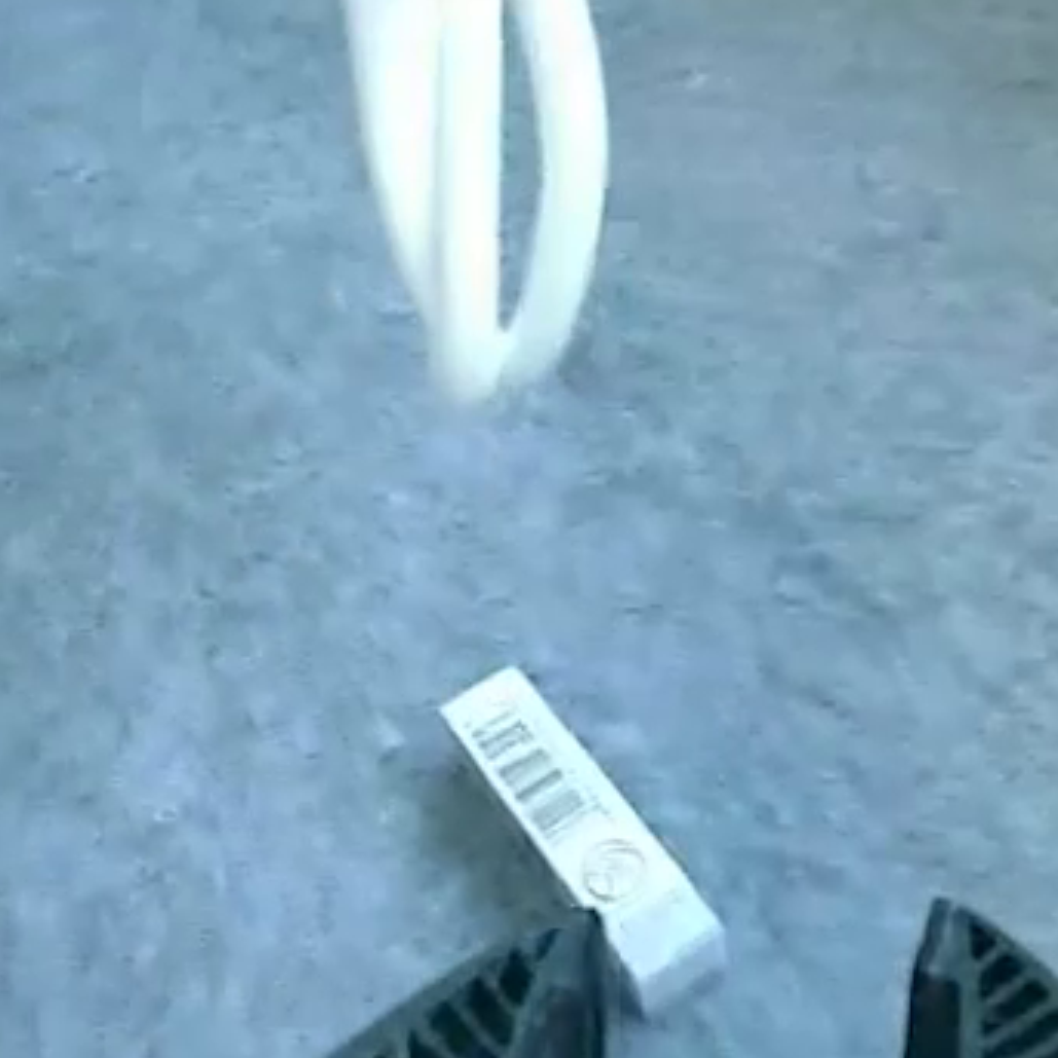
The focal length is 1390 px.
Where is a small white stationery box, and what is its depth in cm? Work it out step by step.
Location: (581, 837)
Opposite edges: (484, 680), (696, 987)
Size in pixels = √((696 - 484)² + (987 - 680)²) = 373 px
Real size ≈ 6.2 cm
Depth = focal length · real size / size in pixels = 1390 · 6.2 / 373 = 23.1 cm
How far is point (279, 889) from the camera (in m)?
0.23
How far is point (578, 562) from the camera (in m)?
0.27
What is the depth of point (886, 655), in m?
0.25
